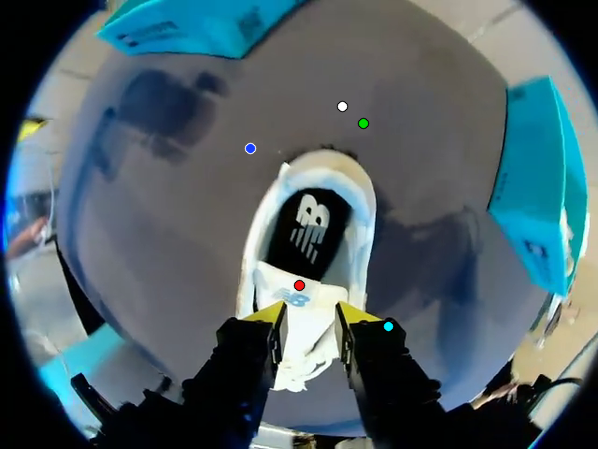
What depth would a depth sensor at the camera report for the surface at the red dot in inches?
4.8

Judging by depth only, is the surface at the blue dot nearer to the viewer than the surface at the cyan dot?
No

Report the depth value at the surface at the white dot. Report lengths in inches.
7.4

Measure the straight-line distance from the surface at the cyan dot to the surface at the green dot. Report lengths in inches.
7.9

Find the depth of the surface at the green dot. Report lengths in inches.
7.6

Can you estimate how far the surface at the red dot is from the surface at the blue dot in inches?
6.2

